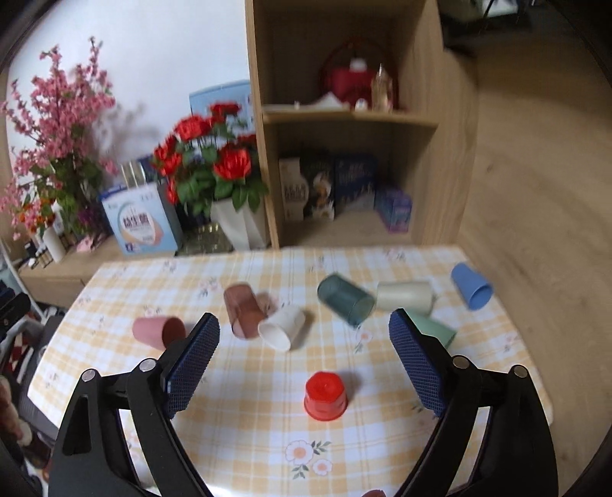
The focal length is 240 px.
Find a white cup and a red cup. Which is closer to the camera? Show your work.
White cup: pixel (279, 330), depth ≈ 39.1 cm
Red cup: pixel (326, 401), depth ≈ 24.7 cm
Depths: 24.7 < 39.1
Closer: red cup
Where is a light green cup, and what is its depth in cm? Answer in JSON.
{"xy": [428, 327], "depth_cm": 33.0}
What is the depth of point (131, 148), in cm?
76.7
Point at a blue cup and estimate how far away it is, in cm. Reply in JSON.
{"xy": [474, 289], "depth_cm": 38.3}
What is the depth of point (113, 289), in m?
0.54
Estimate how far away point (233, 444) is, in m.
0.25
